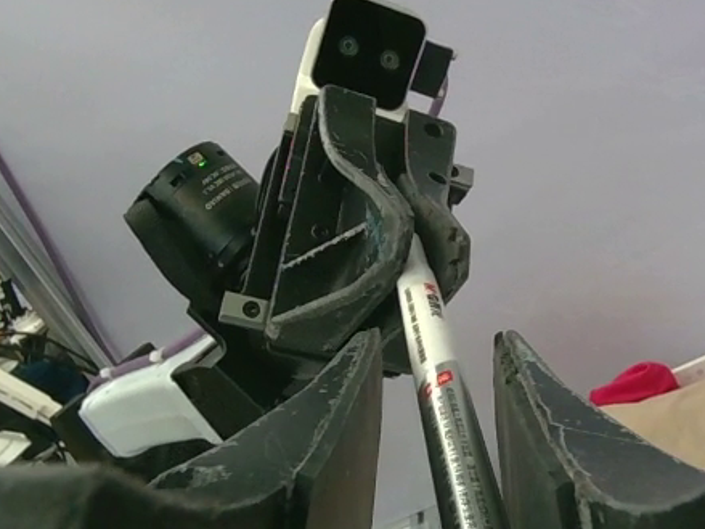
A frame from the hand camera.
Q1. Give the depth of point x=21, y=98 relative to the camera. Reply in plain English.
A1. 750 millimeters, roughly.

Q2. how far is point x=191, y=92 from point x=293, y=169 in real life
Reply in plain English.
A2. That's roughly 503 millimeters.

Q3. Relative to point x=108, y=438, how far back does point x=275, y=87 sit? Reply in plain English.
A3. 186 millimeters.

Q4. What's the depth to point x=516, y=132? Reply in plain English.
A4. Close to 714 millimeters.

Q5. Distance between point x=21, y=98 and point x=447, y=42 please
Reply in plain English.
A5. ~435 millimeters

